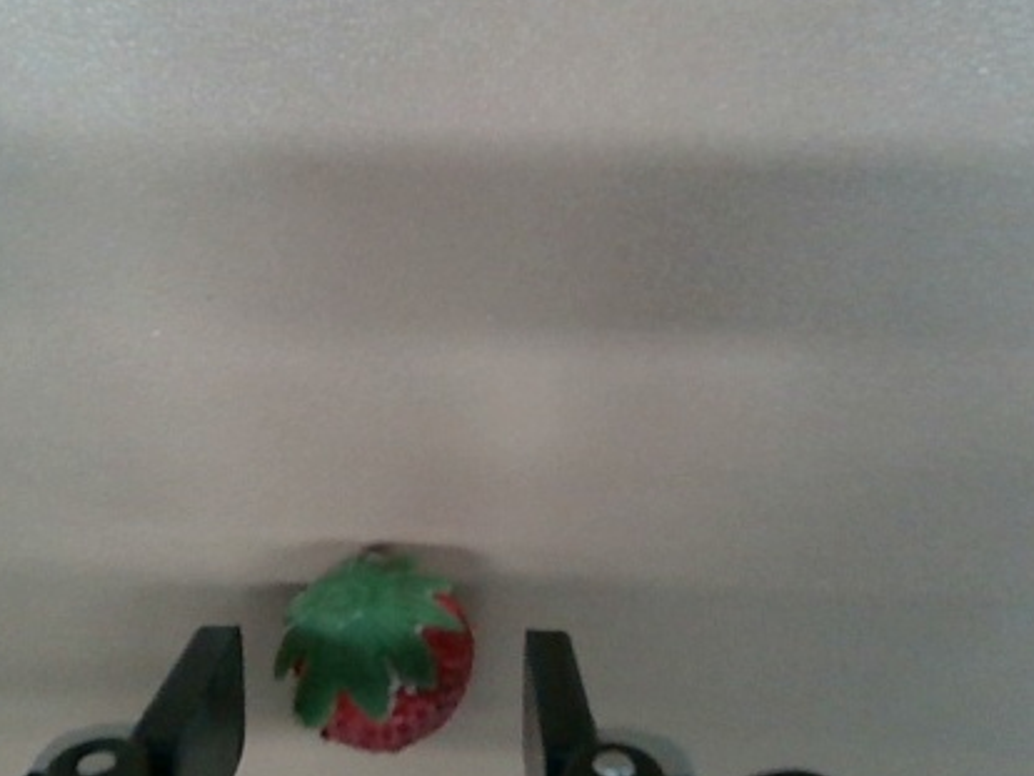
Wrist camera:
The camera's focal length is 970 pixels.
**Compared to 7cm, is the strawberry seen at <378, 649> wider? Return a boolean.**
false

